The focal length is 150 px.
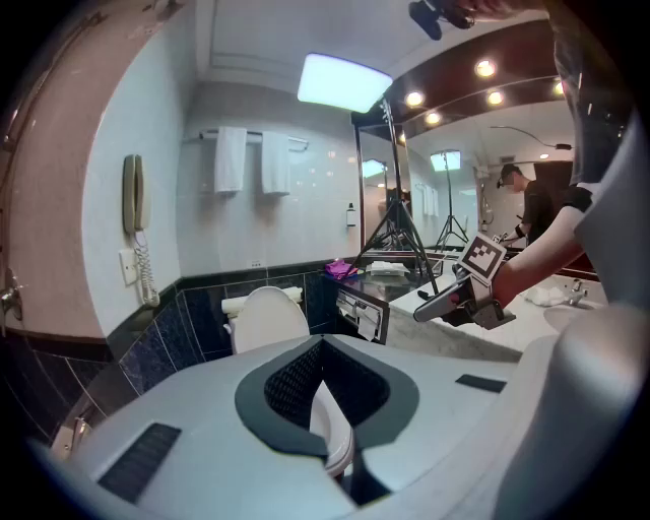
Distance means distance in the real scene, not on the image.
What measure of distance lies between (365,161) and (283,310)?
120.6cm

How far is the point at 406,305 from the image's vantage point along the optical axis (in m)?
0.529

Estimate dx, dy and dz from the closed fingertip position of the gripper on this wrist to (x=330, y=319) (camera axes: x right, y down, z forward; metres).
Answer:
(0.056, 0.404, 0.990)

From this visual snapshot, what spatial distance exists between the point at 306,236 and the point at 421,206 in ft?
3.265

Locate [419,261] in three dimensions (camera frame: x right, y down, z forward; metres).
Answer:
(0.600, 0.020, 0.851)

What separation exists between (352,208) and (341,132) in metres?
0.614

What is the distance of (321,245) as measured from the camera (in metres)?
0.993

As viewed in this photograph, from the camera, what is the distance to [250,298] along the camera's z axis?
2.076 ft

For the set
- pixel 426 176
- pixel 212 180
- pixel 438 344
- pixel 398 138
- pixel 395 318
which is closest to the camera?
pixel 438 344

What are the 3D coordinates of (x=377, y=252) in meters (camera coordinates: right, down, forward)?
(0.420, -0.045, 1.129)

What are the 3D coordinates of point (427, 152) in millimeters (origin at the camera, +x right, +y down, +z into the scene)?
(978, -983, 1103)

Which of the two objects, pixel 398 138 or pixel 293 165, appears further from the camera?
pixel 398 138

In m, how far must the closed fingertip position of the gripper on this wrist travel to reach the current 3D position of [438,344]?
0.521

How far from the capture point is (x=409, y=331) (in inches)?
19.37

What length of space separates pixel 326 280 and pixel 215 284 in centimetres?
64.2

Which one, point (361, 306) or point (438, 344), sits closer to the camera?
point (438, 344)

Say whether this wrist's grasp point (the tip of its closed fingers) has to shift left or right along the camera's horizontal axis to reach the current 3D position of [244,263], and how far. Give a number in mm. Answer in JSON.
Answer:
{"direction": "left", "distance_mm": 424}

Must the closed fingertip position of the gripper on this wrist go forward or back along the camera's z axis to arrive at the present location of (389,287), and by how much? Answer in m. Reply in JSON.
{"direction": "forward", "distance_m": 0.612}

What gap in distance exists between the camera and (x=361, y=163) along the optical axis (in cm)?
106.5

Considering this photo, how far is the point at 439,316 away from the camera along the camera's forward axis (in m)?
0.225

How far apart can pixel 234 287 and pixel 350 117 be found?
1.512 m

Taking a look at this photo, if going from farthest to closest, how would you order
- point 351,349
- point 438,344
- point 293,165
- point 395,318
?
point 293,165 → point 395,318 → point 438,344 → point 351,349

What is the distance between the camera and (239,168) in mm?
625

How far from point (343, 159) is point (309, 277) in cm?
87.1

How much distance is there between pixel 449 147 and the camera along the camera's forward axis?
3.104ft

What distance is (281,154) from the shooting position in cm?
71.3

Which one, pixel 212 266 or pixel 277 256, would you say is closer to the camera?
pixel 212 266
